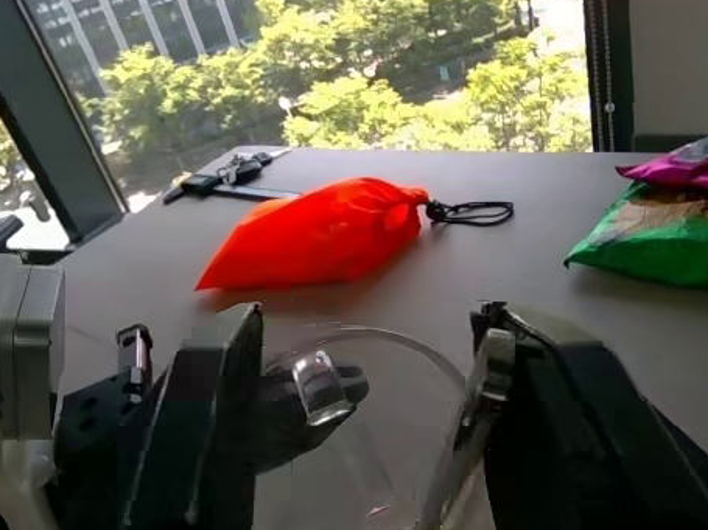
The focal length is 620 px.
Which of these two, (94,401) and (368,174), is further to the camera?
(368,174)

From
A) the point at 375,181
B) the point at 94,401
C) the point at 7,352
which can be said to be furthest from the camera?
the point at 375,181

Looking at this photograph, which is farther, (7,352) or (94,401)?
(94,401)

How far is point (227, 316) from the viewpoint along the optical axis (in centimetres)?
9.9

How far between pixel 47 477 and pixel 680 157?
17.76 inches

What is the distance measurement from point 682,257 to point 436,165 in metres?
0.303

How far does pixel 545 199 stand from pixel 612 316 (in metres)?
0.163

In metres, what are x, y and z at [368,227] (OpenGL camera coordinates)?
(0.011, 0.028, -0.490)

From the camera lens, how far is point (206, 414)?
6.8 centimetres

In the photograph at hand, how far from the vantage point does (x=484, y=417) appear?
3.13 inches

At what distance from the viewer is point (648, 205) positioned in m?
0.444

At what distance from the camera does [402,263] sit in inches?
20.45

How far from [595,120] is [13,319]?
0.725 metres

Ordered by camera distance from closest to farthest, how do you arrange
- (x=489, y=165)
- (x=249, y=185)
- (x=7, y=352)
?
(x=7, y=352) < (x=489, y=165) < (x=249, y=185)

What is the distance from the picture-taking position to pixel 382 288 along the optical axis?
49.8 cm

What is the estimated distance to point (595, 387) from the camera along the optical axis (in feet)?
0.231

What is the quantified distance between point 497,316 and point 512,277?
0.393 meters

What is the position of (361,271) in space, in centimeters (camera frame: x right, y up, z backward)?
(0.6, -0.6, -49.7)

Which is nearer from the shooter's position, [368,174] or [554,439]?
[554,439]

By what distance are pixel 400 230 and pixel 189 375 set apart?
1.441 ft

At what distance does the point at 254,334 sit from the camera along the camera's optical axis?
9.8 centimetres

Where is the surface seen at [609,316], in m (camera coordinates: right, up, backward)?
(0.165, -0.034, -0.409)

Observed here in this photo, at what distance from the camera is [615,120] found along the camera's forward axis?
0.714 meters
